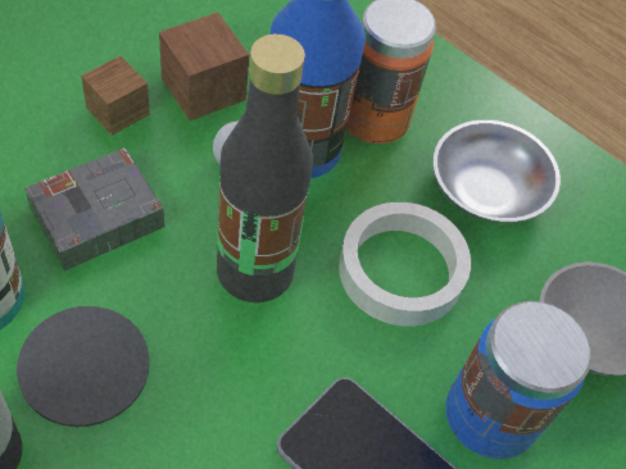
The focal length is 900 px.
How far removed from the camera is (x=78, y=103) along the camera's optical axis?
0.767m

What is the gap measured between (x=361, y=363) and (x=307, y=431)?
71 millimetres

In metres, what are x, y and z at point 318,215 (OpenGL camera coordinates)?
(0.004, 0.015, -0.728)

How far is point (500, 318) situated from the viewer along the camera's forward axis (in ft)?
1.834

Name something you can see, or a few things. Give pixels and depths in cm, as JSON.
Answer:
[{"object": "coaster", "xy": [82, 367], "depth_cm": 62.9}, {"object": "jar", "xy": [517, 379], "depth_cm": 53.8}]

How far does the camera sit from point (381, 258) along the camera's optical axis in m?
0.712

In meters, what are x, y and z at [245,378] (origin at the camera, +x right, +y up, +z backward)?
(-0.048, -0.104, -0.642)

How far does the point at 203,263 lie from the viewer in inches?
27.24

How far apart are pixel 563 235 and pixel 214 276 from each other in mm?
287

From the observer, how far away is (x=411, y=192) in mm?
751

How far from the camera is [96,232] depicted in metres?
0.664

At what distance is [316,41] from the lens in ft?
2.073

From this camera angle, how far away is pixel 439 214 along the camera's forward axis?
0.712 metres
